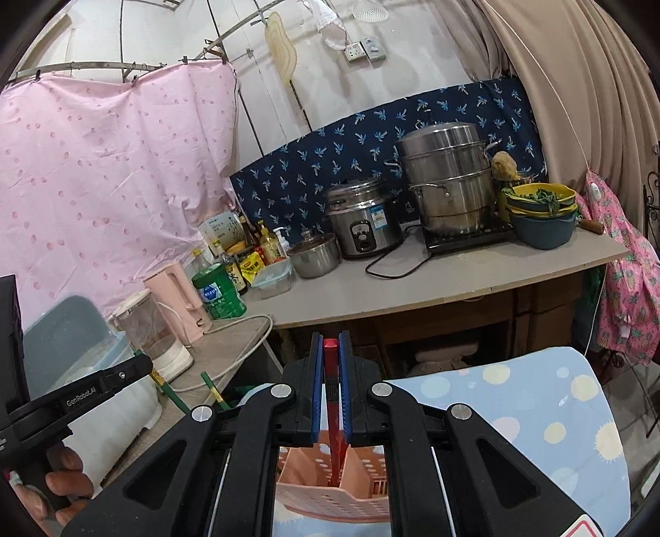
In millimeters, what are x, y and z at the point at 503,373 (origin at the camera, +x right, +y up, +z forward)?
(273, -153, 320)

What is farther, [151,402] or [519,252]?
[519,252]

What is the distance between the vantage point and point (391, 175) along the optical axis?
3.210ft

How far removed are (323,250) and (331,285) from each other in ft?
0.478

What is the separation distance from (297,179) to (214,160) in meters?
0.409

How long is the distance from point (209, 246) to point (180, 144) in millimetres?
486

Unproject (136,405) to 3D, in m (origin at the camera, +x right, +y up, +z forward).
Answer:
(-0.376, -0.246, 0.340)

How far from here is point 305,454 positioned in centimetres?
23.6

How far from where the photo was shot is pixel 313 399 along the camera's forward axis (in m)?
0.076

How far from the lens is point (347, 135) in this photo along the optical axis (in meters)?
0.940

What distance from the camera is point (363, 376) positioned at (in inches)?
3.47

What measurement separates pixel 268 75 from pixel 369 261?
3.484 ft

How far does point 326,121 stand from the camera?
1029 millimetres

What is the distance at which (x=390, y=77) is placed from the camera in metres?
0.860

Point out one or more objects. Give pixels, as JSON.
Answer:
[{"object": "green chopsticks", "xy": [212, 386]}]

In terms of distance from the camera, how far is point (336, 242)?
36.06 inches

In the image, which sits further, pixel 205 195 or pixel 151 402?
pixel 205 195

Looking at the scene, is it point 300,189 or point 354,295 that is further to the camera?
point 300,189
